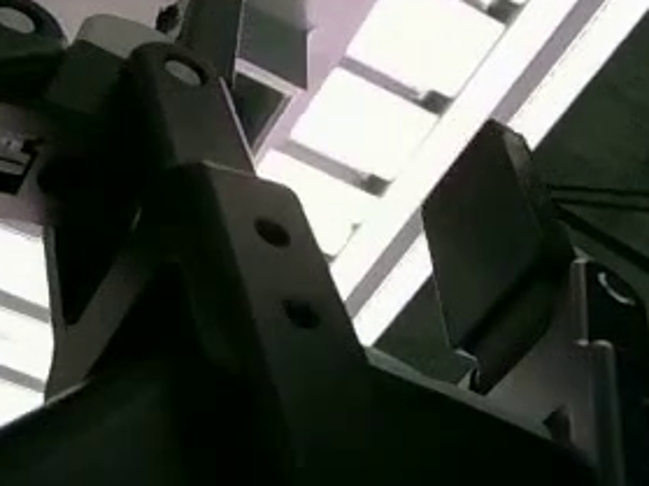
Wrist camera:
How far back from the lens is point column 8, row 149 in millimeters?
Answer:
103mm.
Who's closer to the camera, point column 387, row 194 or point column 401, row 403?
Answer:
Point column 401, row 403.
Looking at this photo, what's the depth of point column 494, row 147 in millimeters?
Answer:
151mm.
Is the separation between point column 438, row 219 and the camera under 240mm?
Answer:
Yes.
I'd like the distance from the camera to point column 408, row 119. [millimeters]
Answer:
322mm.
